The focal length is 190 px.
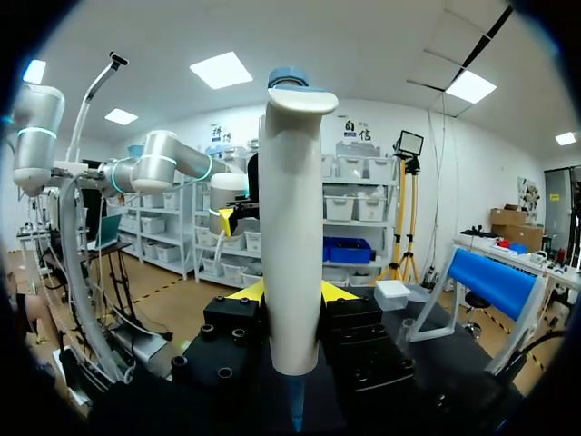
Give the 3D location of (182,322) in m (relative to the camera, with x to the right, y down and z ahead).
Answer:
(-1.031, 1.024, 1.333)

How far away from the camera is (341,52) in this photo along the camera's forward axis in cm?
138.4

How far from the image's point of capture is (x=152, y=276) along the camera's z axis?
2105 mm

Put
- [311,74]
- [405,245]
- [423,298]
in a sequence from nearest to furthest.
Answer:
[423,298], [311,74], [405,245]

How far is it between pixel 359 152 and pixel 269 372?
8.062 ft

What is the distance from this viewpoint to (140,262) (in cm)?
248.5

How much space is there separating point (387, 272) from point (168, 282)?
106.13 inches

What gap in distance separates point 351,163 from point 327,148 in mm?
651

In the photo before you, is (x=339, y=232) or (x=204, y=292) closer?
(x=204, y=292)

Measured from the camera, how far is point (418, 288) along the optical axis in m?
0.62

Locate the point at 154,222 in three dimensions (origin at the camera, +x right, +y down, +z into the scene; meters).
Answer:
(-2.221, 0.173, 2.462)

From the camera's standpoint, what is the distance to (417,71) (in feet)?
4.45

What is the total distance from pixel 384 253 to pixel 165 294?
2652 millimetres

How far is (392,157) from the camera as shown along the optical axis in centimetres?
173.1

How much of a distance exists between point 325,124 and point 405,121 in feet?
3.87

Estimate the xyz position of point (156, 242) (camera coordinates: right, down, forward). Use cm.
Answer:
(-240.1, 52.2, 268.5)

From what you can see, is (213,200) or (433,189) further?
(433,189)

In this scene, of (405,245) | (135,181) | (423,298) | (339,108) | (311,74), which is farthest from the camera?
(339,108)

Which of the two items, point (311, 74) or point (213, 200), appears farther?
point (311, 74)

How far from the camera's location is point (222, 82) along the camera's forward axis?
1891mm

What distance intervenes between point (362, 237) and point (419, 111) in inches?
82.45

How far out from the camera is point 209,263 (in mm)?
2226

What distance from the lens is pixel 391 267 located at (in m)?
1.66
